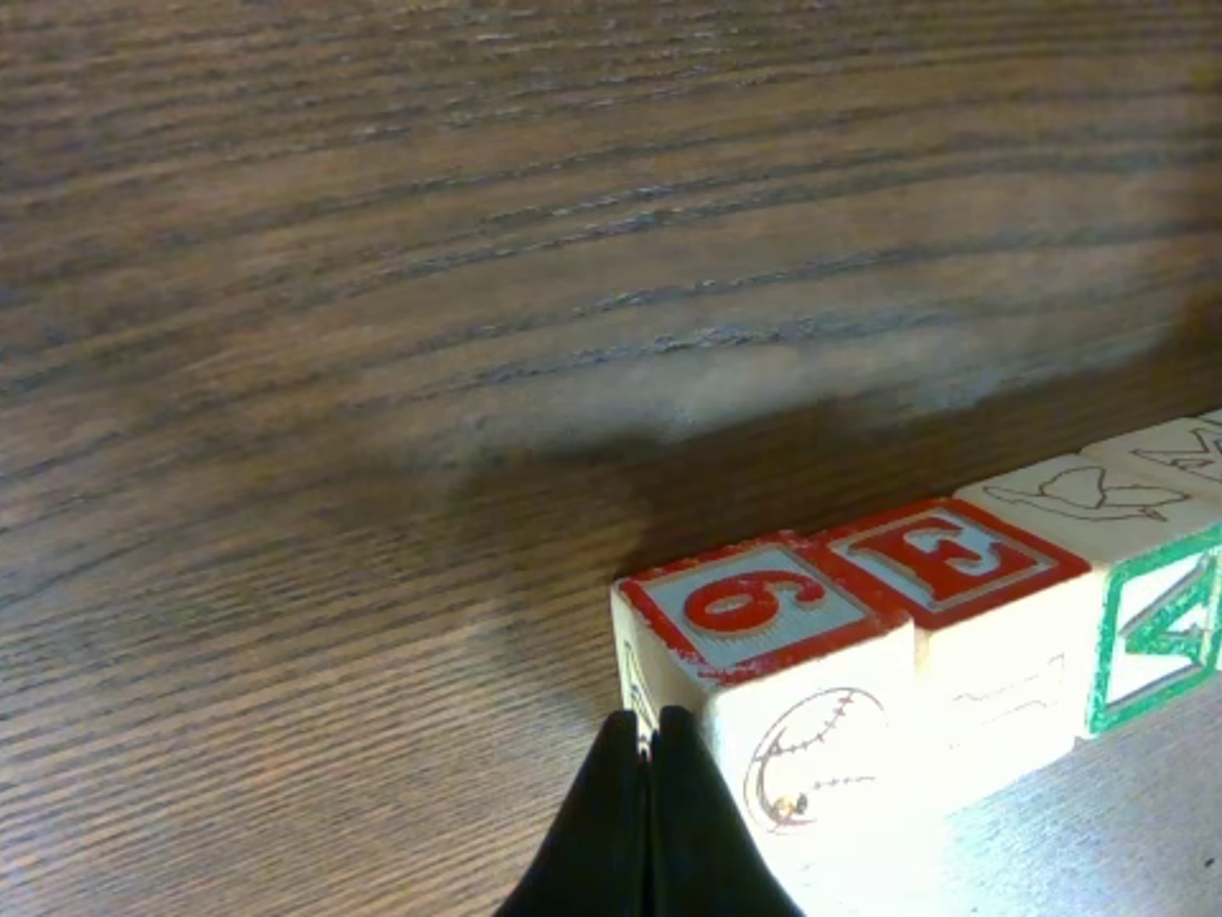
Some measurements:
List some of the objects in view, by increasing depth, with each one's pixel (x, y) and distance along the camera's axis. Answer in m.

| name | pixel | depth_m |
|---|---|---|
| wooden alphabet block | [798, 689] | 0.094 |
| wooden alphabet block | [1004, 622] | 0.105 |

